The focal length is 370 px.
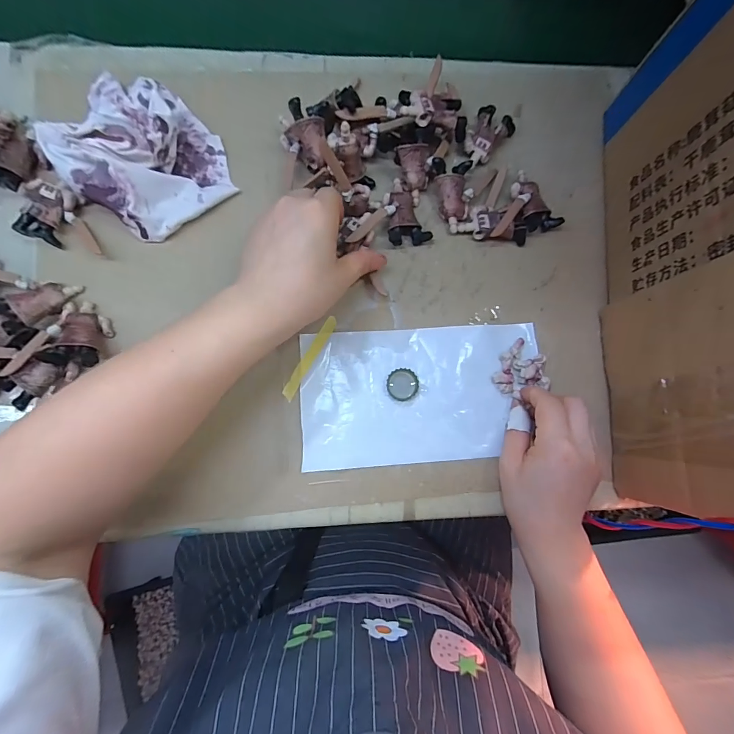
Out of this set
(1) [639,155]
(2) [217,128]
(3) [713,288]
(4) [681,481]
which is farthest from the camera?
(2) [217,128]

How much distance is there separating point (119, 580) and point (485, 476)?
1.035 metres

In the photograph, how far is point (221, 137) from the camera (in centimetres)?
35.8

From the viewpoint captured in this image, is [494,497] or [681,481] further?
[494,497]

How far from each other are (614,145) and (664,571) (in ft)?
4.971

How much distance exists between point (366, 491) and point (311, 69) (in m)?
0.399

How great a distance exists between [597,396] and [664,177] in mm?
184

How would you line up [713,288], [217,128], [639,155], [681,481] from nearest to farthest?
[713,288] < [681,481] < [639,155] < [217,128]

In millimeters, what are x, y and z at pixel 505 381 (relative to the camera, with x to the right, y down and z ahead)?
(125, 15, 325)

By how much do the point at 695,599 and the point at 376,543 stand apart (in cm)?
145.4

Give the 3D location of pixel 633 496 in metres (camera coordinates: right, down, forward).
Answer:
(0.235, 0.115, 0.307)

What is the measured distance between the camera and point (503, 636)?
16.14 inches

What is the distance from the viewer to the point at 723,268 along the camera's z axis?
229mm

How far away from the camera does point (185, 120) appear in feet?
1.170

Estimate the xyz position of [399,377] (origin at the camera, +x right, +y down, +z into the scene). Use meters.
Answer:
(0.031, 0.011, 0.329)

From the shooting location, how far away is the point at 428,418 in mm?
327

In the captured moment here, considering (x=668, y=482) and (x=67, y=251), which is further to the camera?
(x=67, y=251)

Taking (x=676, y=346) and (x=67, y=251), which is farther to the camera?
(x=67, y=251)

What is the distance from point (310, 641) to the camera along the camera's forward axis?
251 millimetres

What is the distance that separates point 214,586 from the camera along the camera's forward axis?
1.385 ft

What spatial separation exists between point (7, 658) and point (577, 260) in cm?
47.3

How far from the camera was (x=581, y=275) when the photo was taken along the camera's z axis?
35.0cm

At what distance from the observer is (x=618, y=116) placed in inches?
13.84
